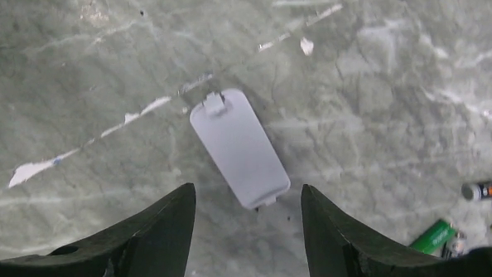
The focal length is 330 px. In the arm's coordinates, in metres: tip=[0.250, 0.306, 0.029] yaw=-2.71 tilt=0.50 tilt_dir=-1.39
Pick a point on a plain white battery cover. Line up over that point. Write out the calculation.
Plain white battery cover: at (224, 121)
Going straight down, the gripper lands at: (243, 176)
Gap right in the picture: about -0.007 m
Gap up in the picture: about 0.030 m
Picture right, in the arm's axes = (cos(yaw), sin(yaw)) = (cos(-2.71), sin(-2.71)) = (-0.908, -0.418)
Picture up, in the arm's axes = (-sin(yaw), cos(yaw)) = (0.418, -0.908)
Move = gap right * picture right + gap up * picture up = -0.007 * (-0.908, -0.418) + 0.030 * (0.418, -0.908) = (0.019, -0.024) m
Goal = tip + move = (0.250, 0.306) + (0.019, -0.024) = (0.269, 0.282) m
Length of the move = sqrt(0.019^2 + (-0.024)^2) = 0.031 m
Lined up before moving (within 0.02 m)? 0.031 >= 0.02, so no
